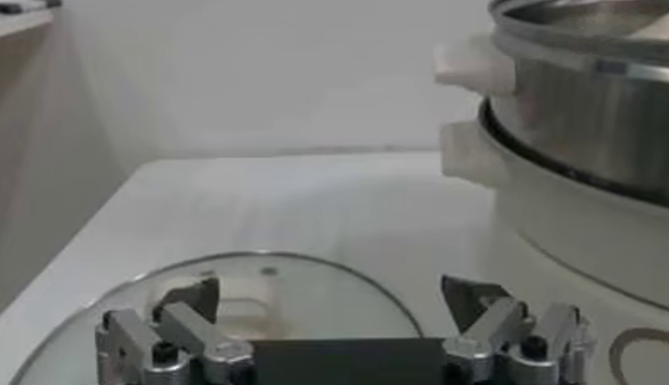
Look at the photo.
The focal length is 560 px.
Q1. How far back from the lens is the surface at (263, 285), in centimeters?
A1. Estimated at 36.4 cm.

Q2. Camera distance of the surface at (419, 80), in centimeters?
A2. Maybe 70.3 cm.

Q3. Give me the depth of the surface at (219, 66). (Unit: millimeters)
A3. Approximately 708 mm.

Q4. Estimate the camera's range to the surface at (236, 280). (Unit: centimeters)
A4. Roughly 36.6 cm.

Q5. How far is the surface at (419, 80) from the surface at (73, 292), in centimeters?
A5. approx 46.2 cm

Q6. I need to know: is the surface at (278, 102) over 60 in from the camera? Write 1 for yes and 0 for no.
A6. 0

